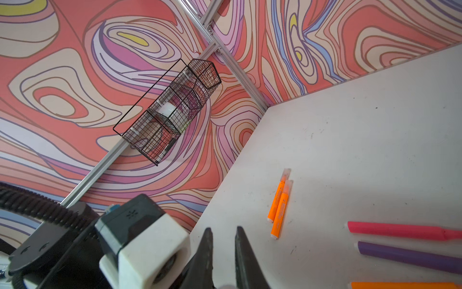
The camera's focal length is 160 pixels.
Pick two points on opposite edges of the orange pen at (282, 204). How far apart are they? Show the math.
Physical span ≈ 13.3 cm
Edge pixels: (274, 238), (289, 180)
Span in the image = sqrt((289 - 274)^2 + (238 - 180)^2) = 60 px
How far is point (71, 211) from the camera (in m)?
0.122
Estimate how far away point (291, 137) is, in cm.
52.5
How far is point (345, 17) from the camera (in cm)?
43.2
